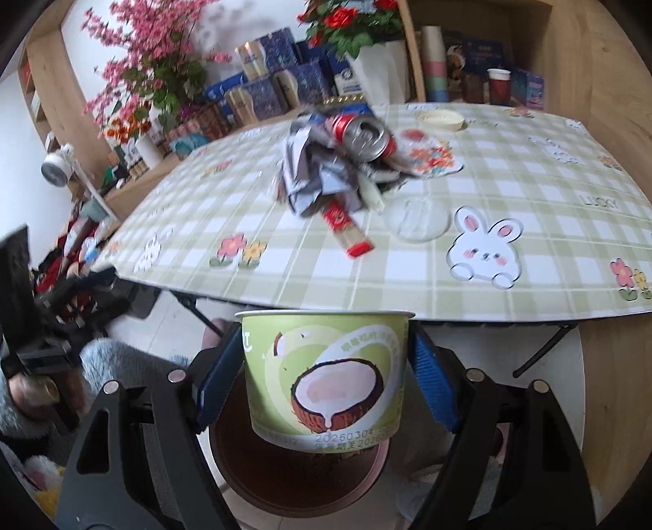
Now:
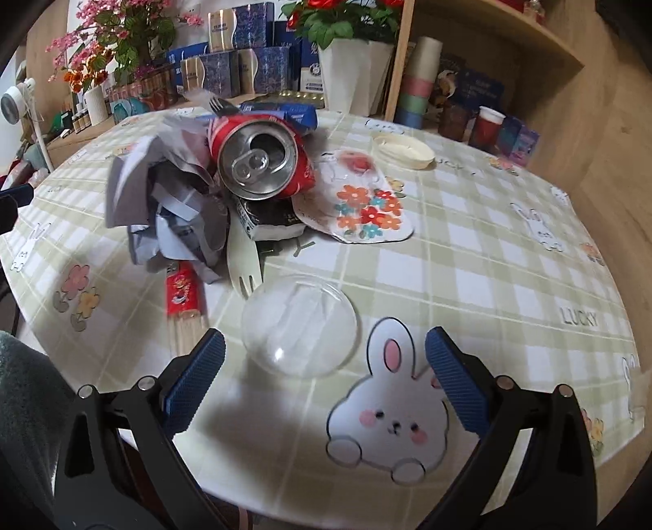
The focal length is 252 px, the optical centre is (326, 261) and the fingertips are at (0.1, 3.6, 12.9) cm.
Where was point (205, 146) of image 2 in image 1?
[332, 134]
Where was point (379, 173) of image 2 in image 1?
[431, 138]
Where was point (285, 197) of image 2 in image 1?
[383, 158]
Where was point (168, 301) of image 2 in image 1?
[331, 224]
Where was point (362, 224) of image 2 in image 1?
[431, 167]
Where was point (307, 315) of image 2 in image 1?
[418, 214]
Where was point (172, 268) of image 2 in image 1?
[325, 208]
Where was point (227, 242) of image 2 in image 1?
[359, 186]
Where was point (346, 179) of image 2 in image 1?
[411, 146]
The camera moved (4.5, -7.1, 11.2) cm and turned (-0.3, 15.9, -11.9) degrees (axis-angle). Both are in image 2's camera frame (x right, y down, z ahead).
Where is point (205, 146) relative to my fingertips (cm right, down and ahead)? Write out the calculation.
In image 1: (332, 134)
Lens distortion: too large to triangulate
Depth by eye ~ 14.2 cm
Right of the camera ~ -8.1 cm
Down from the camera ~ -7.7 cm
From the fingertips = (right, down, depth) - fingertips = (-8.1, -7.7, 14.2) - (0.1, 3.6, 12.9) = (-8.2, -11.3, 1.3) cm
Between the fingers? no
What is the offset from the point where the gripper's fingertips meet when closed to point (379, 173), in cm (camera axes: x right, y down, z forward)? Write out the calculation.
In image 1: (431, 138)
Lens distortion: too large to triangulate
Depth by eye ~ 26.5 cm
Right of the camera ~ 6.0 cm
Down from the camera ~ -9.9 cm
From the fingertips = (right, down, depth) - fingertips = (6.0, -9.9, 26.5) - (0.1, 3.6, 12.9) = (5.9, -13.5, 13.6) cm
Between the fingers? no
